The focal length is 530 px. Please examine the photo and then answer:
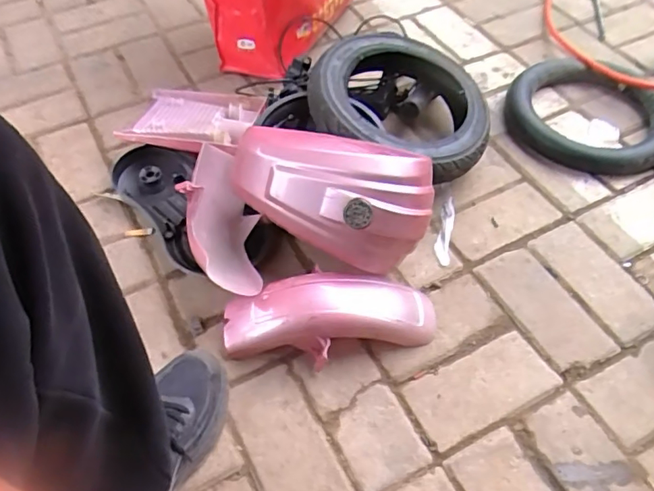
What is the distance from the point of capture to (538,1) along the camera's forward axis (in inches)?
48.06

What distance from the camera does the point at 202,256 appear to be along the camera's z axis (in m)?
0.664

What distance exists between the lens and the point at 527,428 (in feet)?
2.052

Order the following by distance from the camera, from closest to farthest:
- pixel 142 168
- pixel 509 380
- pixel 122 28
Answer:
pixel 509 380
pixel 142 168
pixel 122 28

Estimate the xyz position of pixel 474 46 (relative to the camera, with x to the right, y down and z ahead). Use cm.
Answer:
(31.1, -41.9, 112.9)

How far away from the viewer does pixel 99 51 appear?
108.3 cm

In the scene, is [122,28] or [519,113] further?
[122,28]

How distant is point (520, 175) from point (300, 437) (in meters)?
0.550

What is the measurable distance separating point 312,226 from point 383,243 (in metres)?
0.090

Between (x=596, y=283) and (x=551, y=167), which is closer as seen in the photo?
(x=596, y=283)

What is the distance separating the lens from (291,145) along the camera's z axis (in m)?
0.685

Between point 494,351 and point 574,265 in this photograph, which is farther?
point 574,265

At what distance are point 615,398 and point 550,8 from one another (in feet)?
2.955

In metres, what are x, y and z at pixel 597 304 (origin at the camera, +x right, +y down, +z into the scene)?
(0.367, 0.081, 0.719)

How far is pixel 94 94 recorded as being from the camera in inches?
39.43

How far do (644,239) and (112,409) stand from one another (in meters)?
0.756

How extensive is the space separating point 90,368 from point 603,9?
1.258 metres

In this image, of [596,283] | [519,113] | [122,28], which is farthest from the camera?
[122,28]

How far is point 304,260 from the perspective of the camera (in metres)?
0.774

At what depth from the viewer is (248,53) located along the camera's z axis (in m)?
1.000

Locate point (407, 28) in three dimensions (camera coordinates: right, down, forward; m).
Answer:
(0.172, -0.466, 1.145)

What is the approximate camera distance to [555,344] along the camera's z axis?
688 millimetres

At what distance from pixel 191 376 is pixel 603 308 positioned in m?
0.546
